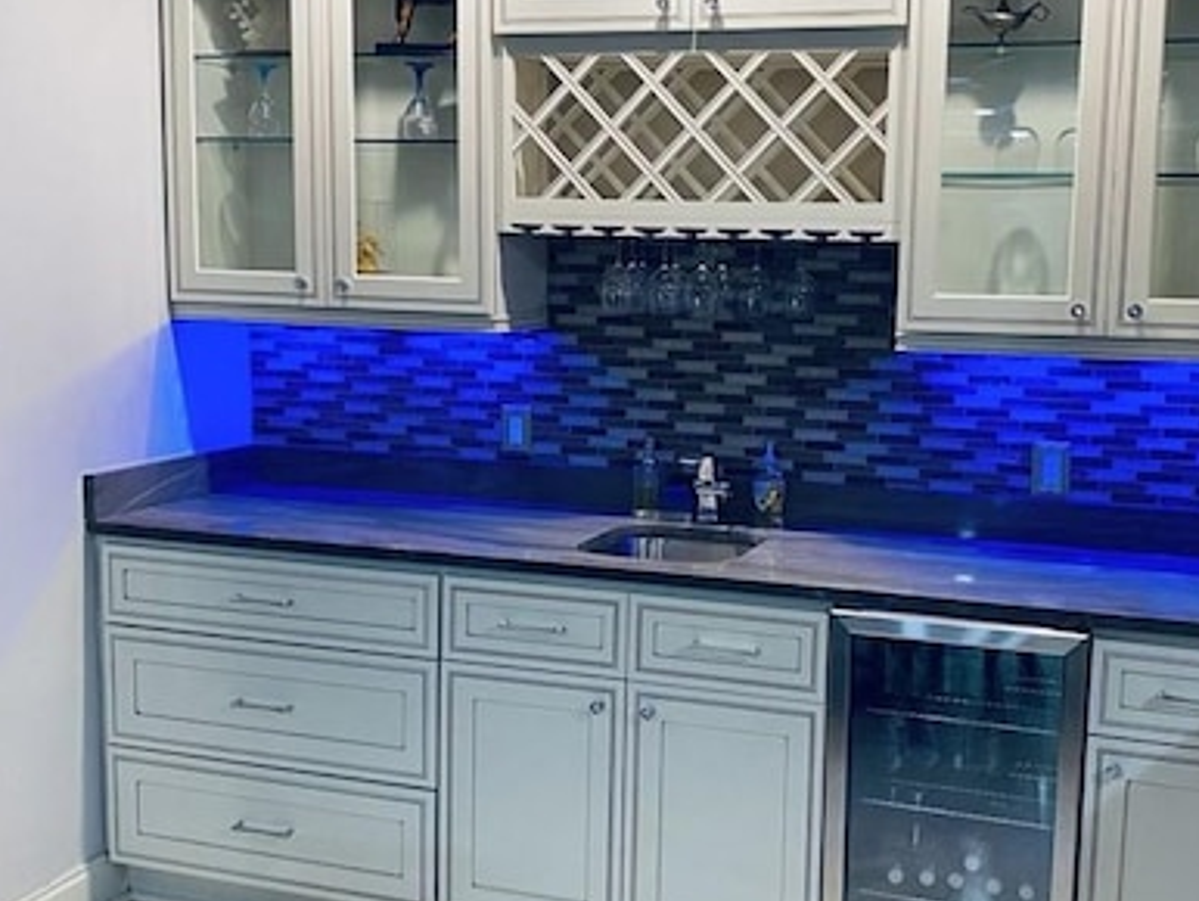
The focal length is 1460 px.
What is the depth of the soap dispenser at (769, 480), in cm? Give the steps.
Edges: (770, 442), (769, 527)
True size ≈ 19.9 cm
Apparent size = √((770 - 769)² + (527 - 442)²) = 85 px
Distance = focal length × true size / apparent size = 1460 × 19.9 / 85 = 341.8 cm
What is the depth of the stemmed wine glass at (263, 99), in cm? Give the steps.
Edges: (262, 59), (262, 137)
True size ≈ 18.4 cm
Apparent size = 137 - 59 = 78 px
Distance = focal length × true size / apparent size = 1460 × 18.4 / 78 = 344.4 cm
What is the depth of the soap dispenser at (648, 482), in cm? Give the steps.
Edges: (647, 436), (647, 519)
True size ≈ 19.8 cm
Apparent size = 519 - 436 = 83 px
Distance = focal length × true size / apparent size = 1460 × 19.8 / 83 = 348.3 cm
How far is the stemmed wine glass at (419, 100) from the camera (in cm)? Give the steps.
Edges: (417, 59), (417, 140)
True size ≈ 18.4 cm
Apparent size = 140 - 59 = 81 px
Distance = focal length × true size / apparent size = 1460 × 18.4 / 81 = 331.7 cm
